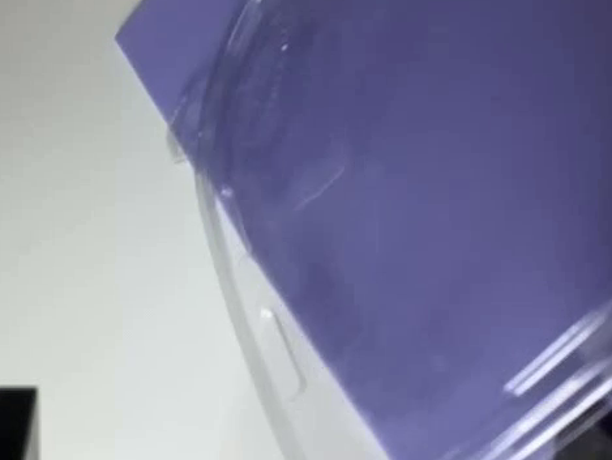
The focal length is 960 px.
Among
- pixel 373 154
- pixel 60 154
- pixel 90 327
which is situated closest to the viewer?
pixel 373 154

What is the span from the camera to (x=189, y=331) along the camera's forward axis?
28.1 cm

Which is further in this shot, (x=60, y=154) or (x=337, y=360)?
(x=60, y=154)

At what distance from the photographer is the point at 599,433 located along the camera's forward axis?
0.154m

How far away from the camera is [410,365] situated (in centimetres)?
22.7

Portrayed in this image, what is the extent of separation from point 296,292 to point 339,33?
80 millimetres

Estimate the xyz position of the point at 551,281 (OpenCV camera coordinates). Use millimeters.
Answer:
(50, 11, 214)

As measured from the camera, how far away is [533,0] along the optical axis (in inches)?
9.78

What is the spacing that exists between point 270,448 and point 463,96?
0.099 meters

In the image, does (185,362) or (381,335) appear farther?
(185,362)

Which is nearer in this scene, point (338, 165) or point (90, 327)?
point (338, 165)

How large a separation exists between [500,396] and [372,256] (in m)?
0.053

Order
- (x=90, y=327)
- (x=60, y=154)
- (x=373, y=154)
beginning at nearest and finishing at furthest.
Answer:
(x=373, y=154) → (x=90, y=327) → (x=60, y=154)

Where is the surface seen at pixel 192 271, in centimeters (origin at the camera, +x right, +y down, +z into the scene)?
(-3.5, 1.2, 29.1)

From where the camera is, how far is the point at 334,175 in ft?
0.879

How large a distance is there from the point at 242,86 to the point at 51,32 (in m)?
0.149

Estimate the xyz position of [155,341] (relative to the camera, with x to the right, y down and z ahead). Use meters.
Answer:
(-0.045, 0.034, 0.289)

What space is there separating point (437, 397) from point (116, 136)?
0.584 ft

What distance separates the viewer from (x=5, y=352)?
0.342 m

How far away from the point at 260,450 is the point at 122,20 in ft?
0.672

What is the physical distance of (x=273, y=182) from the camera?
283 millimetres

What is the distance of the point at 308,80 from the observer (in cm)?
29.0

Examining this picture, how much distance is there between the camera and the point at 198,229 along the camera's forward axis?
0.298 metres
